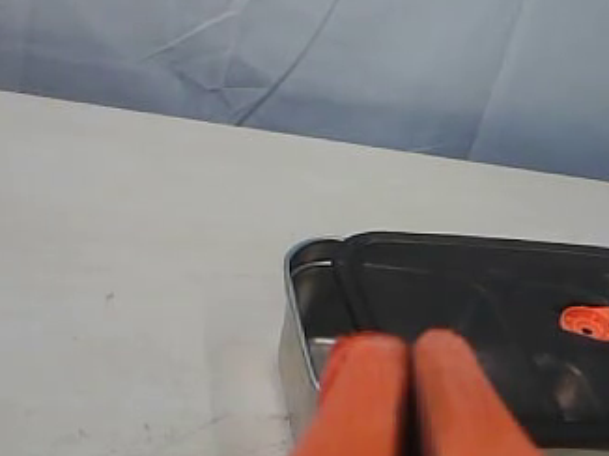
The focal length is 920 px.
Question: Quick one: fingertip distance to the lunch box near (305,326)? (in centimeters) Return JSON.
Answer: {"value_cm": 32}

